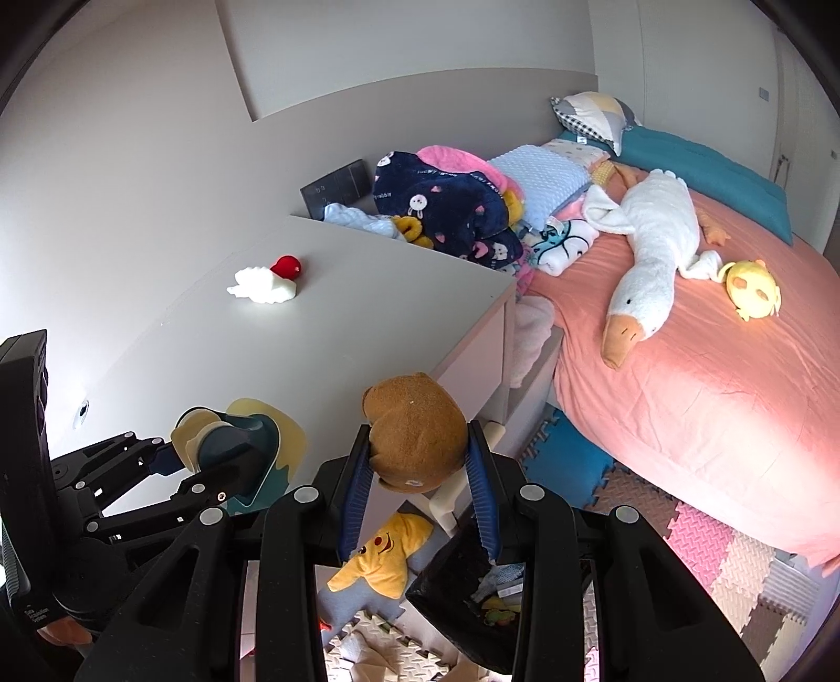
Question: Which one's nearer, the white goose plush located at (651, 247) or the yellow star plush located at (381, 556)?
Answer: the white goose plush

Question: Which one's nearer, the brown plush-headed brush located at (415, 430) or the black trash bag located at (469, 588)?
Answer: the brown plush-headed brush

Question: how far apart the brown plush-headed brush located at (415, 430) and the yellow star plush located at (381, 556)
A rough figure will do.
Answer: 81 cm

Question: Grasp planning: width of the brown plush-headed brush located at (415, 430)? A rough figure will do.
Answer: 3 cm

